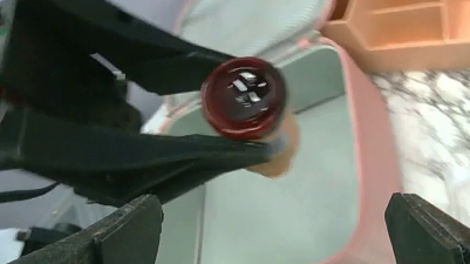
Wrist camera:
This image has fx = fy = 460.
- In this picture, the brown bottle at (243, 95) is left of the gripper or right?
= left
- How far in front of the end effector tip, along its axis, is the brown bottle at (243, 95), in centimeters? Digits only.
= 8.7
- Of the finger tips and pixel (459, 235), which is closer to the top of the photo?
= the finger tips
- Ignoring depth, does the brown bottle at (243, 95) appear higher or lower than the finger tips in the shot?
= higher
